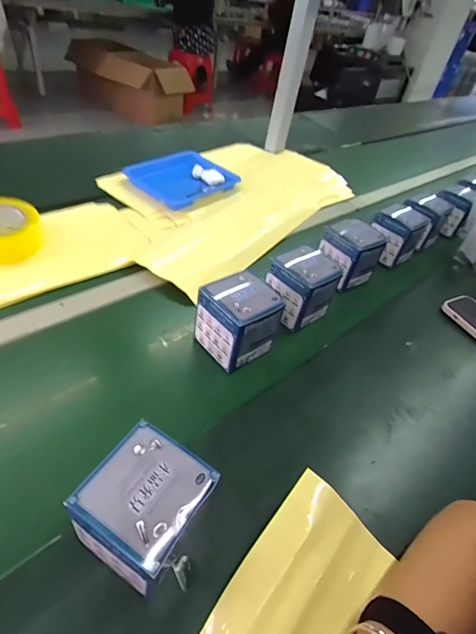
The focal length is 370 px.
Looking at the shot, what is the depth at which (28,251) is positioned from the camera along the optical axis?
0.594 metres

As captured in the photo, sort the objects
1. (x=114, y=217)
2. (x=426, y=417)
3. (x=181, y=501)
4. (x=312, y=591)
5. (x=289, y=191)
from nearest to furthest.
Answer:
(x=181, y=501) < (x=312, y=591) < (x=426, y=417) < (x=114, y=217) < (x=289, y=191)

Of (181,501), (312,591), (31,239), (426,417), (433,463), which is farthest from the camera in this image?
(31,239)

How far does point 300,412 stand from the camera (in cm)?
47.7

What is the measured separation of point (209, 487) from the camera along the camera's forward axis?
28.1cm

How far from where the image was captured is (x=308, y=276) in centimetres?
50.6

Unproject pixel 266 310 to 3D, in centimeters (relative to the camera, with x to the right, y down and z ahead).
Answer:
(3.5, -0.8, 44.9)

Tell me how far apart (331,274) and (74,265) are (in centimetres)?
48.3

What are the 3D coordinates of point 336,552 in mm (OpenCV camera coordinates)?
(87, 209, 325)

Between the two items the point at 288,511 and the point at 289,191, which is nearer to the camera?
the point at 288,511

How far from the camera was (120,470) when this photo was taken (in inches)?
10.72

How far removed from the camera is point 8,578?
297mm

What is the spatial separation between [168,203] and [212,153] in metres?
0.443

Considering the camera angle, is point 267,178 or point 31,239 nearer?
point 31,239

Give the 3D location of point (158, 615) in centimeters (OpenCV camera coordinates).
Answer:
(-6.3, 23.7, 29.0)

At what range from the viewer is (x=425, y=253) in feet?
2.618

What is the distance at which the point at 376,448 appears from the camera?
0.433m

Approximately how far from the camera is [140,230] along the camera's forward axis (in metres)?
0.706

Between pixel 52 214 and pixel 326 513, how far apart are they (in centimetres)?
68.4

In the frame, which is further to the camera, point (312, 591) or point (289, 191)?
point (289, 191)

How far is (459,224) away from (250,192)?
0.546 m

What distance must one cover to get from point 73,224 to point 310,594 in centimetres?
68.6

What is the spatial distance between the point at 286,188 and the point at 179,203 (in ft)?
1.218
